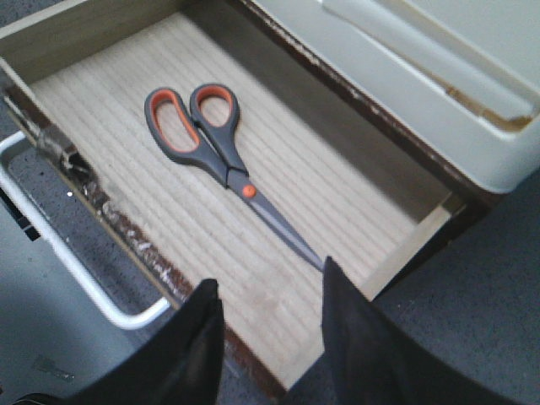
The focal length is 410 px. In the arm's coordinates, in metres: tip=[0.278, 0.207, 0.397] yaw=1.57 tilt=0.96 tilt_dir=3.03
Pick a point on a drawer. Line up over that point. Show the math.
Drawer: pixel (83, 62)
Where the gripper would land: (247, 373)
Offset right in the picture ≈ -0.140 m
Offset up in the picture ≈ 0.251 m
Picture right, in the arm's axes = (cos(yaw), sin(yaw)) = (cos(1.57), sin(1.57)) = (0.001, 1.000)
Picture up, in the arm's axes = (-sin(yaw), cos(yaw)) = (-1.000, 0.001)
Move = offset right · picture right + offset up · picture up = -0.140 · (0.001, 1.000) + 0.251 · (-1.000, 0.001) = (-0.251, -0.140) m
Goal = tip + move = (0.278, 0.207) + (-0.251, -0.140) = (0.027, 0.067) m
Length of the move = √((-0.251)² + (-0.140)²) = 0.287 m
Lined up before moving (within 0.02 m)? 0.287 ≥ 0.02, so no
